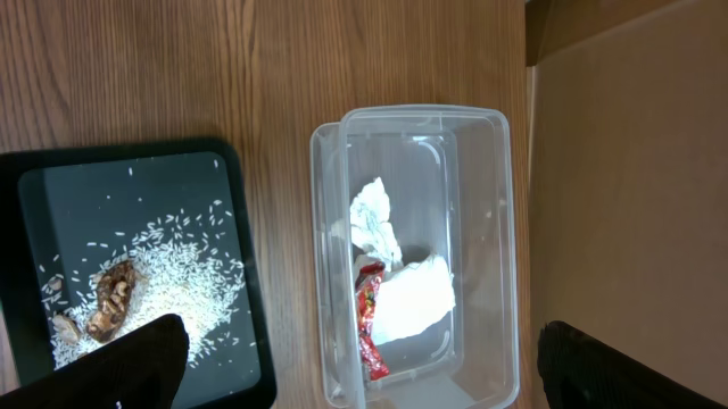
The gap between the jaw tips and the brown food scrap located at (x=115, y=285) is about 0.315 m.
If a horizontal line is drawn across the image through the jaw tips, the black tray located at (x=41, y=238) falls above it.
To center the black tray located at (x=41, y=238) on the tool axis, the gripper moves 0.276 m left and 0.089 m down.
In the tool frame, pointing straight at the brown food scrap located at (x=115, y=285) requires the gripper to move down.
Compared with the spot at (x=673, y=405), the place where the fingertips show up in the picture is higher.
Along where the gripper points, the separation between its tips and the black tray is 0.195 m.
